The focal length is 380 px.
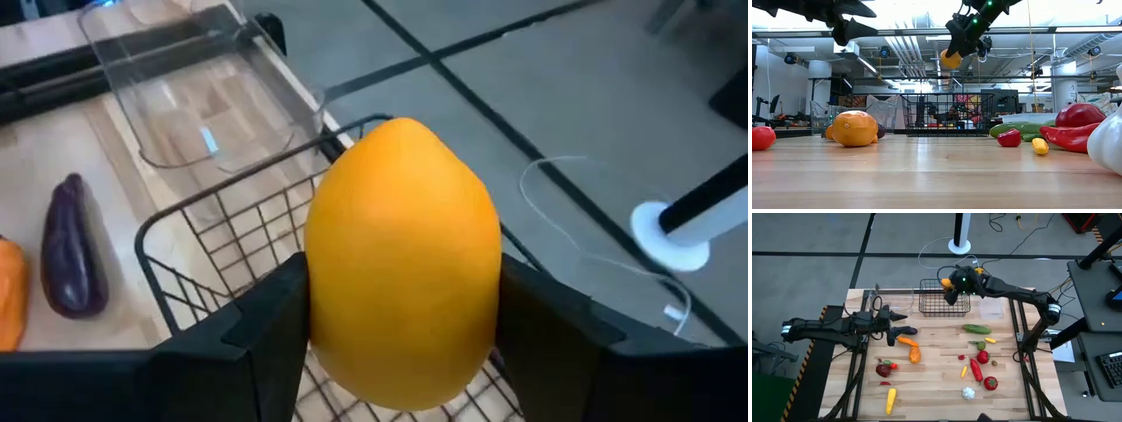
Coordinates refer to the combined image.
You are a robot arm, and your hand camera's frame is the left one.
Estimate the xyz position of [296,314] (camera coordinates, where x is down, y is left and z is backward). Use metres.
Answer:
(0.025, 0.017, -0.088)

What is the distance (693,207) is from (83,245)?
5.321 ft

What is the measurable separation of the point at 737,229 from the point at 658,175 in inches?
13.70

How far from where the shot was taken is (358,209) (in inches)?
3.44

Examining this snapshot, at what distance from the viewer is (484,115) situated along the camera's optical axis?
1694mm

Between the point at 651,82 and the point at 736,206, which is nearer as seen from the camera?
the point at 736,206

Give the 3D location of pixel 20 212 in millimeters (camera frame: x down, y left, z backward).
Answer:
(5, 353, -377)

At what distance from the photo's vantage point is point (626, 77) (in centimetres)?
195.8

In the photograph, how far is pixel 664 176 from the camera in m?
1.613

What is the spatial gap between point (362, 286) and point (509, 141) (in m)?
1.680

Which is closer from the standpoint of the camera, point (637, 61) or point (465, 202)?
point (465, 202)

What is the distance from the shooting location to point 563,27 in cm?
214.5

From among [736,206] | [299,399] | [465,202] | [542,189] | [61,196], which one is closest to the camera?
[465,202]

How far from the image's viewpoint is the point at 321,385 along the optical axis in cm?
32.1

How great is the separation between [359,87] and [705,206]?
134.2 cm

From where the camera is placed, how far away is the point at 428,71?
1.809m

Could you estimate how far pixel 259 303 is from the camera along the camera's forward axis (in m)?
0.073
